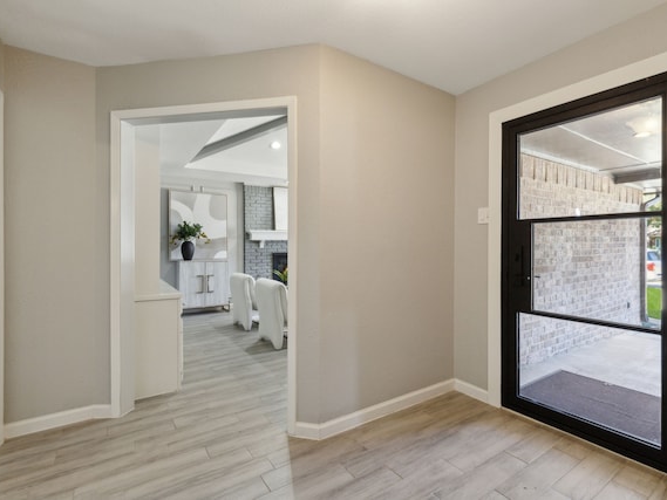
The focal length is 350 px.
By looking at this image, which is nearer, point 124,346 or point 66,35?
point 66,35

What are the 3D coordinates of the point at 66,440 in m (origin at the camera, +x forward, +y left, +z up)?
(2.15, 1.61, -1.15)

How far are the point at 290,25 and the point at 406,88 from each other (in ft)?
3.16

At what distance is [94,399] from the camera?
241cm

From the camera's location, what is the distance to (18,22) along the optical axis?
194cm

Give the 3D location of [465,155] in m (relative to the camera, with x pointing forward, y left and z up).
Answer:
(2.71, -1.06, 0.76)

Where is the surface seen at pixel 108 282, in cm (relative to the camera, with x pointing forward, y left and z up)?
(240, 152, -22)

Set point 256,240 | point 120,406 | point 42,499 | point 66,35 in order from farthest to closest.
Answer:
1. point 256,240
2. point 120,406
3. point 66,35
4. point 42,499

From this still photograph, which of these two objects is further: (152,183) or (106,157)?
(152,183)

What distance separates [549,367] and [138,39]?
3.59 metres

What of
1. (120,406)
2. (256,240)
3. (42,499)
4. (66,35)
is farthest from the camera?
(256,240)

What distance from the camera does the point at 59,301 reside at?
231 centimetres

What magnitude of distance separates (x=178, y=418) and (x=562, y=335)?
2805 mm

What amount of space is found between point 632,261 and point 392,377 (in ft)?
5.37

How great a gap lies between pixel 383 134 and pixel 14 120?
2.30m

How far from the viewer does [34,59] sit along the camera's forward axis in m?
2.23

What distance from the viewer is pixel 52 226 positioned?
7.50 feet

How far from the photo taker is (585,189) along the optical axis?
83.9 inches

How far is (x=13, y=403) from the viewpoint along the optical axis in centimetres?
221

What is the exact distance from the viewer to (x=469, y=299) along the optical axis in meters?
2.70

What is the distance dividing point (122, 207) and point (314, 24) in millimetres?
1712

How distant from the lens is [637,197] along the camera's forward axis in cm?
187
